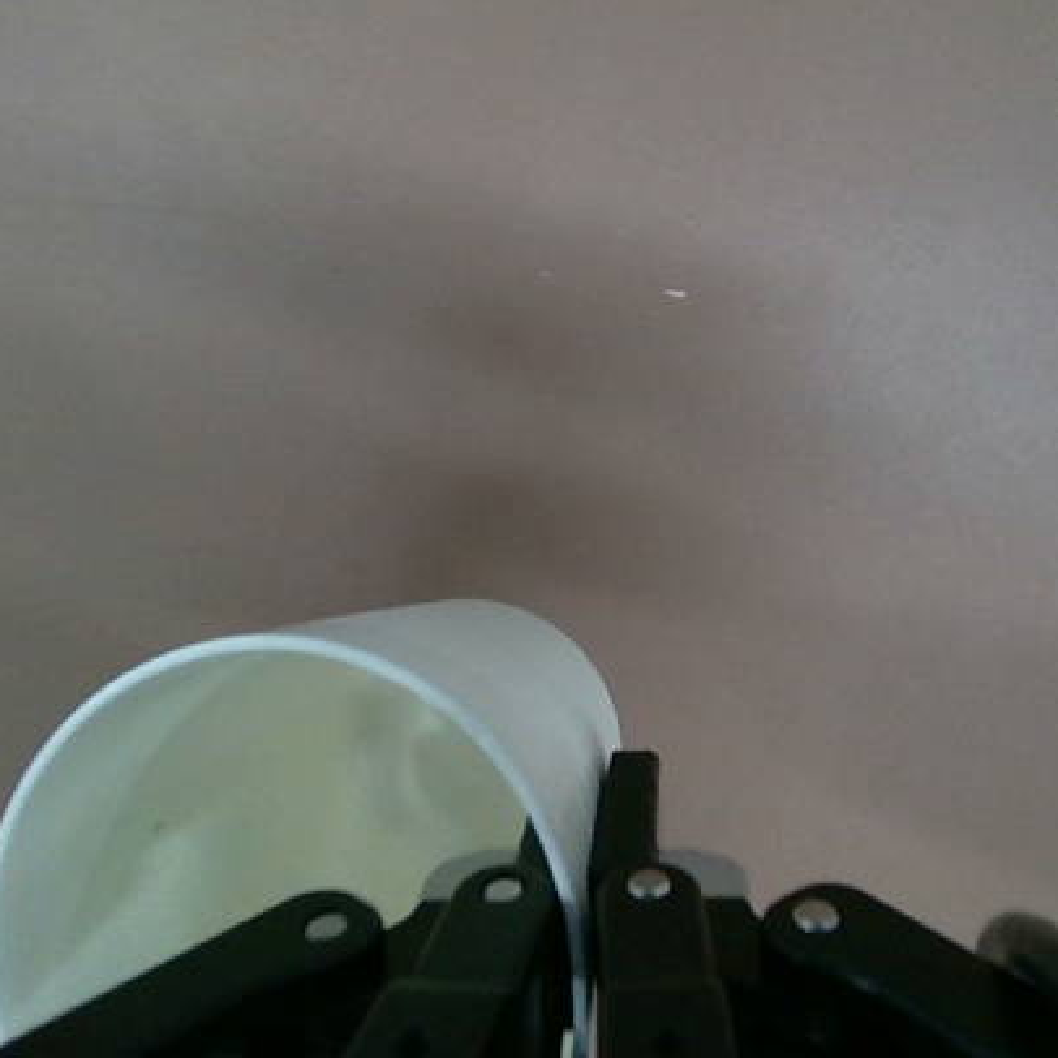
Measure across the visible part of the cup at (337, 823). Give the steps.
True span ≈ 7.4 cm
Opposite edges: (1, 822), (593, 825)
Span in pixels = √((593 − 1)² + (825 − 822)²) = 592 px
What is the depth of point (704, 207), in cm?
29.9
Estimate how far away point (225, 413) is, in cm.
31.7
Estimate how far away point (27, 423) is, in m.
0.32
